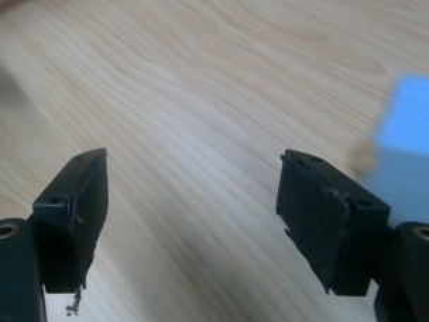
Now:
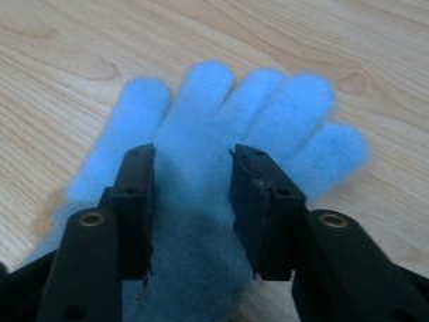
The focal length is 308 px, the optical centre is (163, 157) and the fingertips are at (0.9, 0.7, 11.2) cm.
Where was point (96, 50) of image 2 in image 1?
[362, 51]
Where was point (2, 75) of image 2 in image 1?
[294, 63]
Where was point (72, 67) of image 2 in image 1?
[346, 62]
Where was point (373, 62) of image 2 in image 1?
out of view
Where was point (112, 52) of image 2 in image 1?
[376, 54]
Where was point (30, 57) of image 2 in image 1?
[311, 52]
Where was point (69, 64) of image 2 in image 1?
[343, 59]
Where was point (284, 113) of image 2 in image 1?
out of view
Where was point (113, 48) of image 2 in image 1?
[376, 51]
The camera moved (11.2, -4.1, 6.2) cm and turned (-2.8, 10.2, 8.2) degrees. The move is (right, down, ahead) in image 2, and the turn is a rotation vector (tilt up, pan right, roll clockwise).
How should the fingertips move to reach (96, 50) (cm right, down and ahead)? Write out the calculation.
In image 1: (362, 51)
Lens distortion: small
With the camera's turn undone = (362, 51) rotated by (2.8, -10.2, -8.2) degrees = (278, 22)
Parallax in x = 278 - 96 = 182 px
Pixels from centre = 278 - 163 = 115 px
Depth = (focal length * move right - pixels from centre * move ahead) / parallax = (308 * 11.2 - 115 * 6.2) / 182 = (3449.6 - 713) / 182 = 2736.6 / 182 = 15.0 cm
Right of the camera = (x - centre x) * depth / focal length = (96 - 163) * 15.0 / 308 = -3.3 cm
Down from the camera = (y - centre y) * depth / focal length = (50 - 157) * 15.0 / 308 = -5.2 cm
From the fingertips = (right, down, depth) - fingertips = (-3.3, -5.2, 15.0) - (0.9, 0.7, 11.2) = (-4.2, -5.9, 3.8) cm
Between the fingers? no
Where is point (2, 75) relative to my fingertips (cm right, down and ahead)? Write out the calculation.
In image 1: (294, 63)
Lens distortion: small
With the camera's turn undone = (294, 63) rotated by (2.8, -10.2, -8.2) degrees = (220, 38)
Parallax in x = 220 - 2 = 218 px
Pixels from centre = 220 - 163 = 57 px
Depth = (focal length * move right - pixels from centre * move ahead) / parallax = (308 * 11.2 - 57 * 6.2) / 218 = (3449.6 - 353.4) / 218 = 3096.2 / 218 = 14.2 cm
Right of the camera = (x - centre x) * depth / focal length = (2 - 163) * 14.2 / 308 = -7.4 cm
Down from the camera = (y - centre y) * depth / focal length = (75 - 157) * 14.2 / 308 = -3.8 cm
From the fingertips = (right, down, depth) - fingertips = (-7.4, -3.8, 14.2) - (0.9, 0.7, 11.2) = (-8.3, -4.5, 3.0) cm
Between the fingers? no
